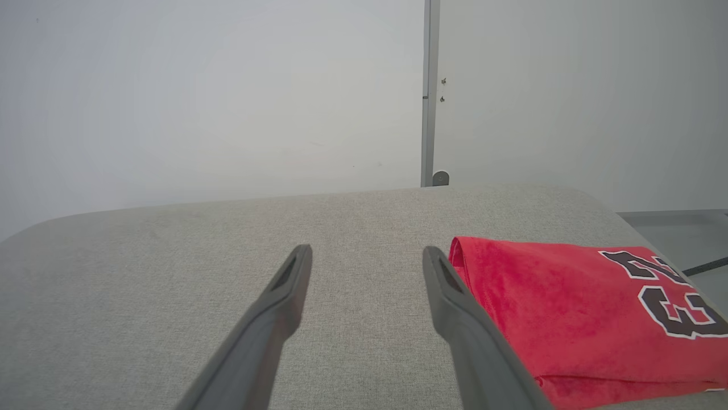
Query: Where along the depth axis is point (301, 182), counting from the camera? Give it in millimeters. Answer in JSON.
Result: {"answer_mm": 726}
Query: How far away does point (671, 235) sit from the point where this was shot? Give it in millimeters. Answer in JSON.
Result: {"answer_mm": 781}
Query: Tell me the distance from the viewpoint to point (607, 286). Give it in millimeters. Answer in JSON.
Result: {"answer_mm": 228}
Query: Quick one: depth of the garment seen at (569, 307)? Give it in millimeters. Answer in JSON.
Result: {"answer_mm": 224}
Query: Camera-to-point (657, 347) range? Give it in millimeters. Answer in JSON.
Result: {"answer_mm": 194}
